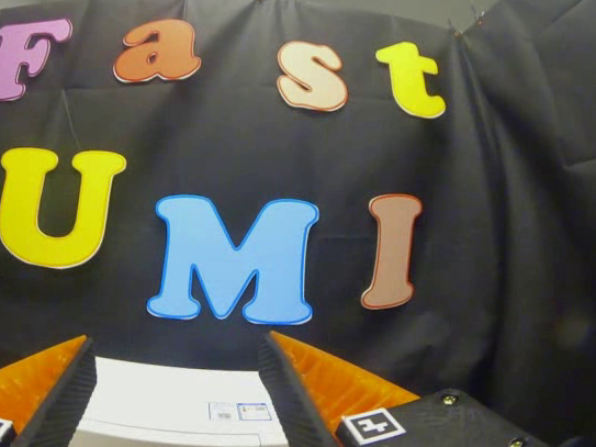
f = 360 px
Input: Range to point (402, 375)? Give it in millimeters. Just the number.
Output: 795
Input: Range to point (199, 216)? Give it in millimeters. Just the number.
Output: 691
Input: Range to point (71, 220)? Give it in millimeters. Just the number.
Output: 626
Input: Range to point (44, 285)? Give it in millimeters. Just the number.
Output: 600
